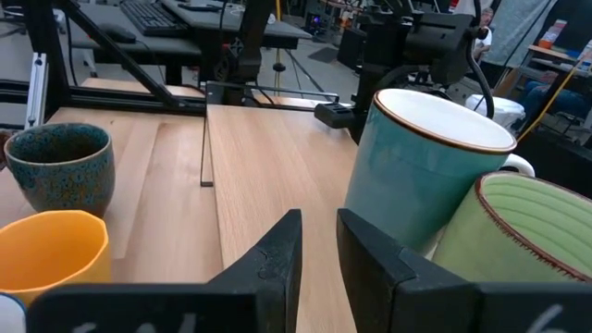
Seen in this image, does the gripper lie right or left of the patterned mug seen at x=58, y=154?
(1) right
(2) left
1
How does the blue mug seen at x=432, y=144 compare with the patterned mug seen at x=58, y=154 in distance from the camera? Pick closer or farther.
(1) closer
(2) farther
1
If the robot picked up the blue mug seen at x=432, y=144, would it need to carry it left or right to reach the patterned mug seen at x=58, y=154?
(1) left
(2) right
1
